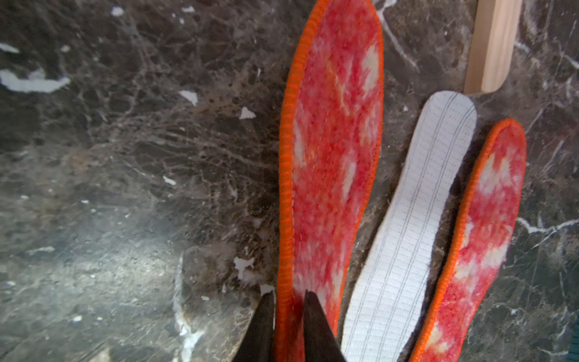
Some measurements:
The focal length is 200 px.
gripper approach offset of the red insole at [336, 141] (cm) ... 5.2
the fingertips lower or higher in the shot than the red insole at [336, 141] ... lower
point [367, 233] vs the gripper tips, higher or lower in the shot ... higher
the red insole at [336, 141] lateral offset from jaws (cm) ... 2.7 to the right
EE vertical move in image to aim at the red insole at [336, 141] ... up
